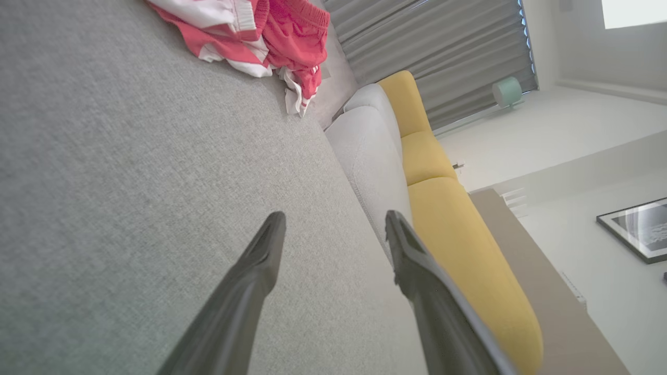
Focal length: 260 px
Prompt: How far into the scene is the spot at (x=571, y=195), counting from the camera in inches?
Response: 70.0 inches

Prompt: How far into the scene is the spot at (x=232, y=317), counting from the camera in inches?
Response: 2.4 inches

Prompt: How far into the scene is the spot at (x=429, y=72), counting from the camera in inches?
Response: 129.4 inches

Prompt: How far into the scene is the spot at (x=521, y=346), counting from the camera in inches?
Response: 28.7 inches

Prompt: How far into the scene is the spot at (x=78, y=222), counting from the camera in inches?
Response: 4.1 inches

